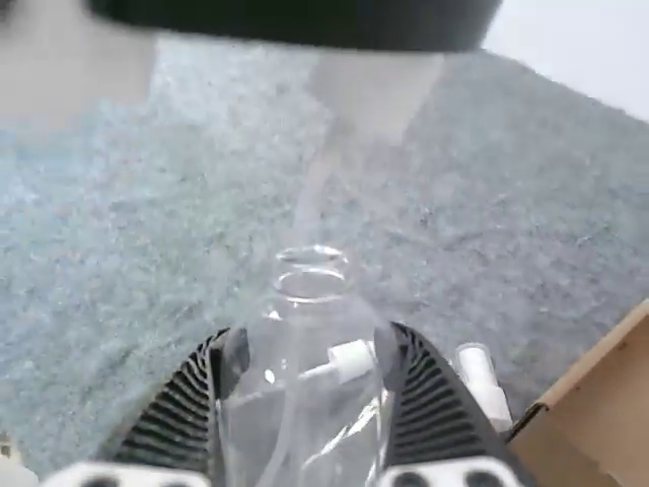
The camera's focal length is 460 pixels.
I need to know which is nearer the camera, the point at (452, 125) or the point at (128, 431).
The point at (128, 431).
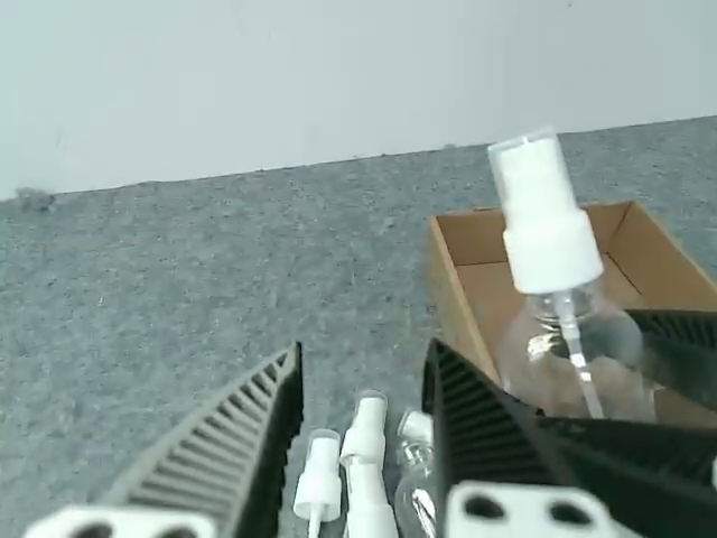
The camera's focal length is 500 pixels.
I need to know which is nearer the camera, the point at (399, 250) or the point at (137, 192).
The point at (399, 250).
